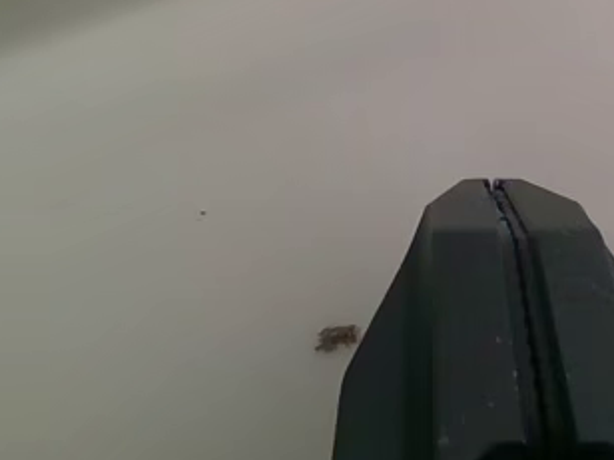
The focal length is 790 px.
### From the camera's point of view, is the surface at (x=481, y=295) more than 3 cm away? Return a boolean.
true

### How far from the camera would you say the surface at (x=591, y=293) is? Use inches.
2.6 in, roughly.

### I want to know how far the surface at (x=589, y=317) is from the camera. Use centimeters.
Maybe 6.5 cm.

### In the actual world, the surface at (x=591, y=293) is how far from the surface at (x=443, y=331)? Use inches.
Just about 0.5 in.

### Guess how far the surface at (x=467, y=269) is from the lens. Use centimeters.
The depth is 7.1 cm.

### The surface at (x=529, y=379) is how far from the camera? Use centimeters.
Around 6.3 cm.

